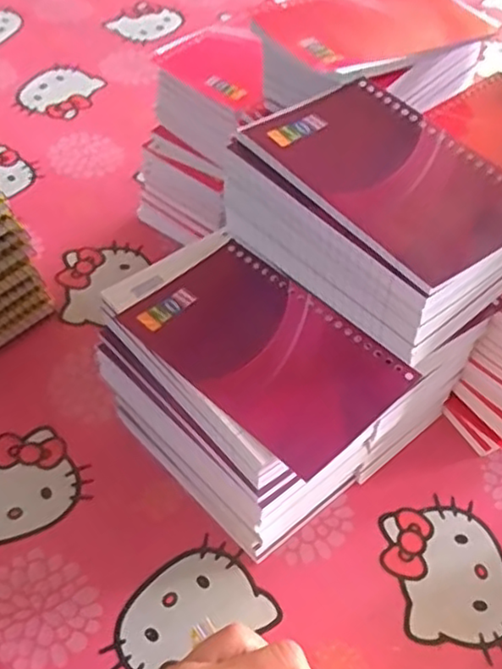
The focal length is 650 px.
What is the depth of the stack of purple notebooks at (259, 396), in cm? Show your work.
Edges: (135, 273), (349, 485)
Real span: about 16.5 cm
Span in pixels = sqrt((349 - 135)^2 + (485 - 273)^2) = 301 px
Depth = focal length * real span / span in pixels = 650 * 16.5 / 301 = 35.6 cm
